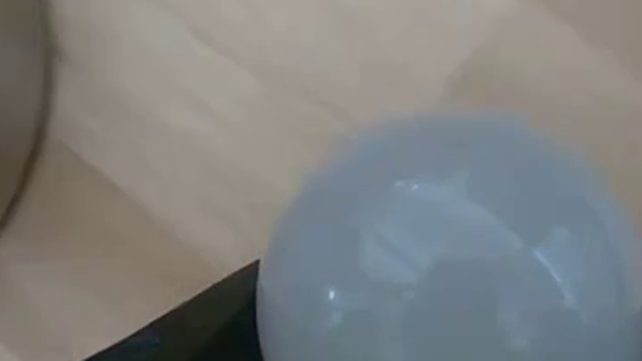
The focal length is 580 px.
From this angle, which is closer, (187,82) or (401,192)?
(401,192)

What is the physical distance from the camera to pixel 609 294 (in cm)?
7.1

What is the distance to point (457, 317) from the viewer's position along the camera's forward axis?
0.229 ft

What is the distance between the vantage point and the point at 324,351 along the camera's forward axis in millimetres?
74

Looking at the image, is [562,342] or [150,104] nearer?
[562,342]

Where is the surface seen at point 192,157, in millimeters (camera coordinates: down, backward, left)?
(-5, -129, 27)

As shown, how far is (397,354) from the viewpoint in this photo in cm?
7.2

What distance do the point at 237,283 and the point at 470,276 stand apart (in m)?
0.038

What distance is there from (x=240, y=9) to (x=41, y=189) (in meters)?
0.061

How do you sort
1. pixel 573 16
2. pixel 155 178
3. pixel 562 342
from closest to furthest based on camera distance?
1. pixel 562 342
2. pixel 573 16
3. pixel 155 178

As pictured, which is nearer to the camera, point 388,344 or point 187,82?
point 388,344

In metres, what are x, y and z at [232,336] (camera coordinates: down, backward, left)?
(0.020, -0.077, 0.011)

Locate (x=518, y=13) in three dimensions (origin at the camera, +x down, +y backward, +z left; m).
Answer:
(-0.034, -0.113, -0.040)

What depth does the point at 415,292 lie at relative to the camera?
0.071 metres

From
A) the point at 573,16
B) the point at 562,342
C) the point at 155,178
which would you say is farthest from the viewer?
the point at 155,178

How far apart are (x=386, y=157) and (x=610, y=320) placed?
0.036 metres

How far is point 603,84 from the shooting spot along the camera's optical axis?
109mm

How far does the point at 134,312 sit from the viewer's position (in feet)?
0.431

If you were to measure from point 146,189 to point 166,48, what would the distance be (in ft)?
0.103

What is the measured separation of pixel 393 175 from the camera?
0.076m

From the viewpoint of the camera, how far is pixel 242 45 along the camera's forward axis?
0.128m

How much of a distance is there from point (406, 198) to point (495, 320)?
0.062ft

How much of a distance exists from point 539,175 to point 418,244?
0.064 ft
